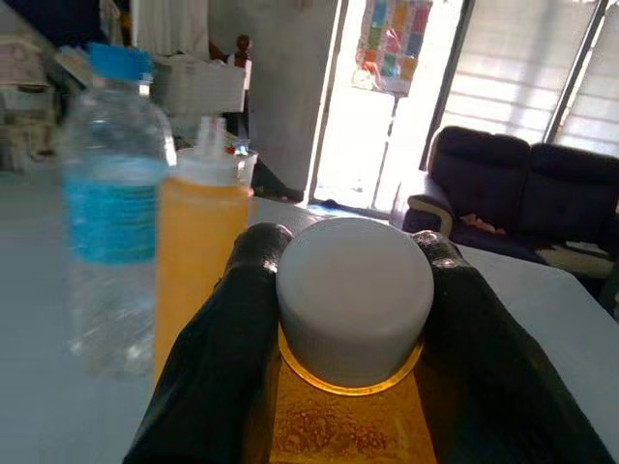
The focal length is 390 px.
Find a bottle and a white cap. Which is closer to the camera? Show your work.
Bottle: pixel (117, 144), depth ≈ 21.2 cm
White cap: pixel (355, 284), depth ≈ 6.7 cm
Depths: 6.7 < 21.2
Closer to the camera: white cap
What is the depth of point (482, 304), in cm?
6.4
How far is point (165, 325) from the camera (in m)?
0.238
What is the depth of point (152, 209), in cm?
23.1
